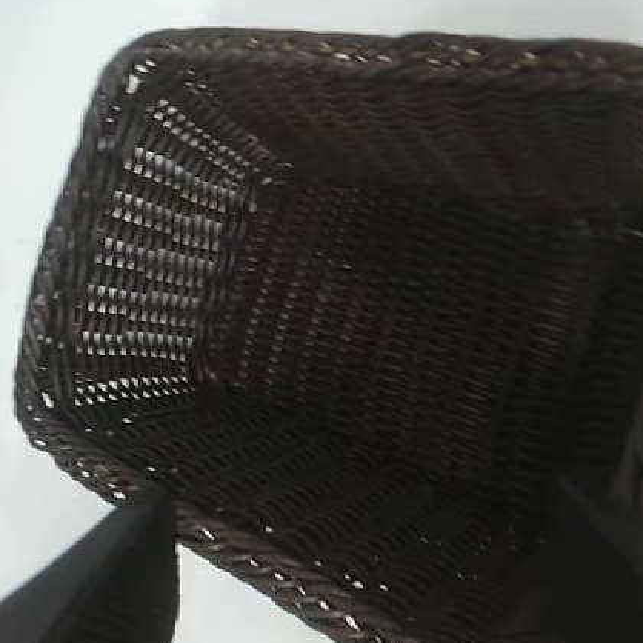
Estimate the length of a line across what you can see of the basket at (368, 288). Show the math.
Actual span: about 18.9 cm
Edges: (283, 607), (470, 37)
Span in the image = sqrt((470 - 283)^2 + (607 - 37)^2) = 600 px
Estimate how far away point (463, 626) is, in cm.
23.6
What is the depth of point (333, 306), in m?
0.37
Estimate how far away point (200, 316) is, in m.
0.41
